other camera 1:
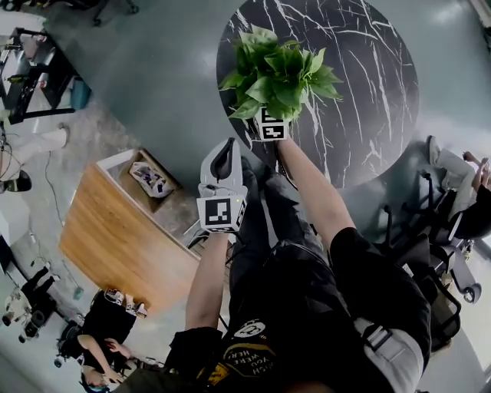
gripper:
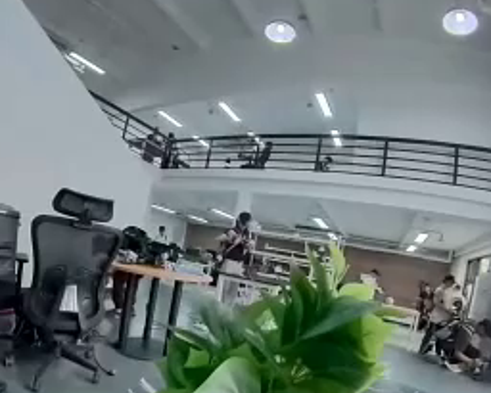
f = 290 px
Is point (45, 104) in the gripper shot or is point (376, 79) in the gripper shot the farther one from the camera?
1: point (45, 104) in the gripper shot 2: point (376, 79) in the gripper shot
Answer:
2
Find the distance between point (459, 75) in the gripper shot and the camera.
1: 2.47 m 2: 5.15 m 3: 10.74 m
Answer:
2
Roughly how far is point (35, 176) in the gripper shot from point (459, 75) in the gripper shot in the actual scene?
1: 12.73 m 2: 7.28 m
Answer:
2
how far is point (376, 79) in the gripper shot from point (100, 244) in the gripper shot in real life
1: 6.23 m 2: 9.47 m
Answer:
1
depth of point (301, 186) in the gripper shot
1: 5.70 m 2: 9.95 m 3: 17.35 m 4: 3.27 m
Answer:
1
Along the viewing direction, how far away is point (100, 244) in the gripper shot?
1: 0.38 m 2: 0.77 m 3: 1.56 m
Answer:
3
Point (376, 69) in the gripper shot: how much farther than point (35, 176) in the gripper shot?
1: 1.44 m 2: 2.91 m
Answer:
2
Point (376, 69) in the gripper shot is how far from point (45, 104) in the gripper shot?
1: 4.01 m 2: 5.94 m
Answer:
2
